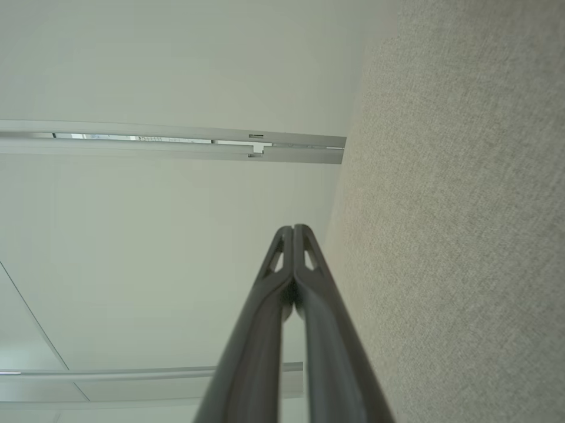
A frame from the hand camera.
Of point [507, 294] and point [468, 309], the more distant from the viewpoint is point [468, 309].
The camera is separated from point [74, 389] by 114.6 centimeters.
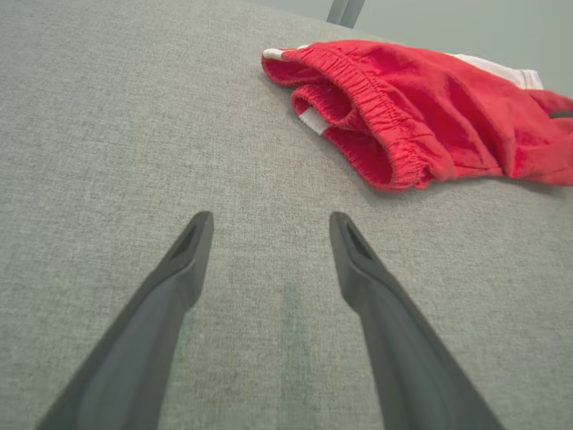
Of point [431, 116] and point [142, 197], the more distant from the viewpoint is point [431, 116].
The camera is separated from point [21, 292] by 10.6 centimeters.
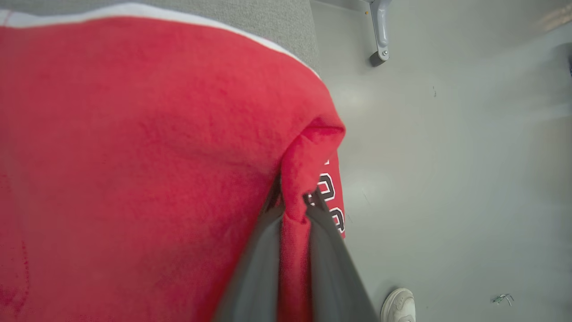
The camera is separated from point [271, 18] by 22.5 centimeters.
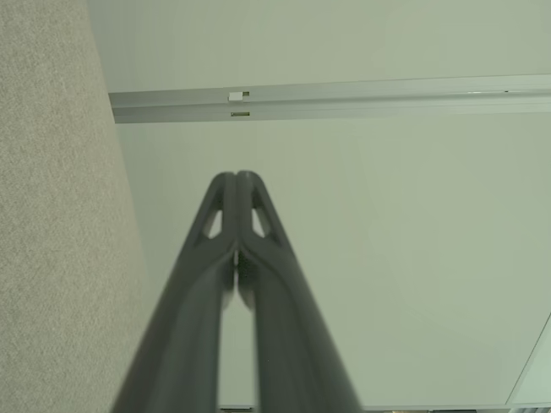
The camera is separated from point [519, 351] by 113.0 centimeters.
